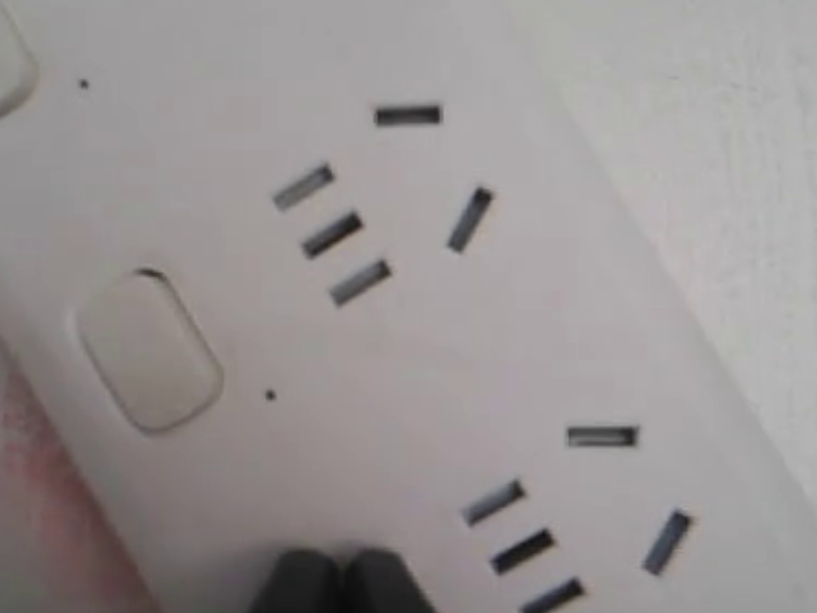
The span of one of the switches from edge to edge is 12 millimeters.
The length of one of the switches is about 18 millimeters.
